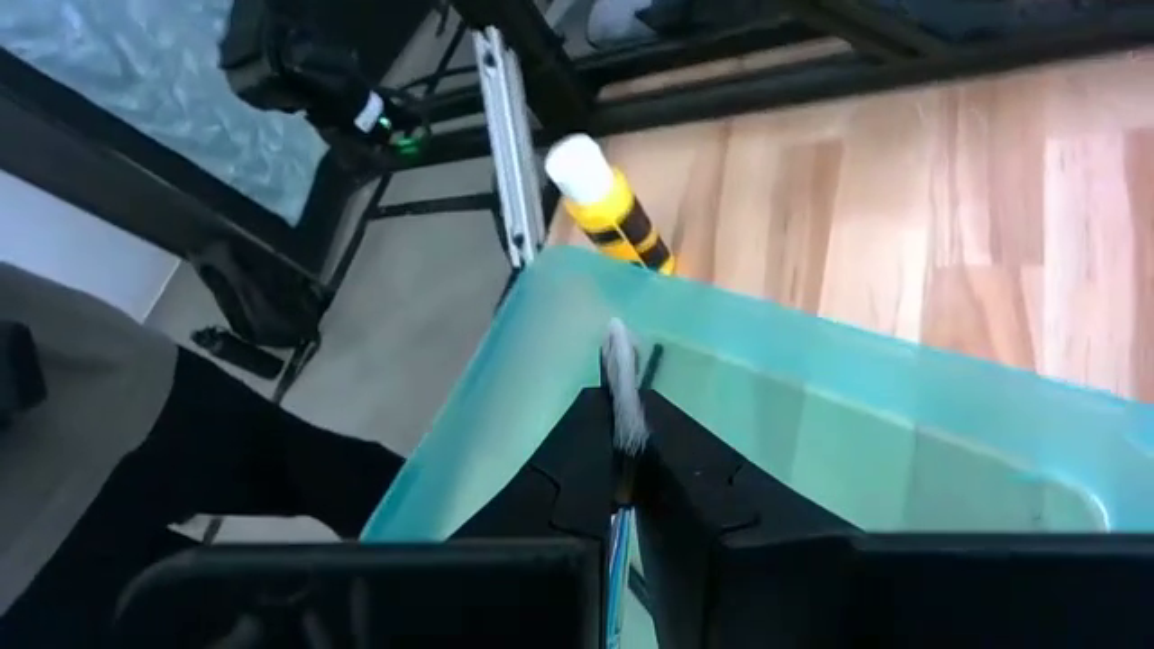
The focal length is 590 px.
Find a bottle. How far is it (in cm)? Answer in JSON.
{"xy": [599, 199], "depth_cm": 28.6}
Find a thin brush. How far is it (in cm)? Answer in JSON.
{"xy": [626, 420], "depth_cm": 9.2}
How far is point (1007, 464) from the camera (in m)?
0.217
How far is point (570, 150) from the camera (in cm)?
27.9
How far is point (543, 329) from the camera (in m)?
0.318
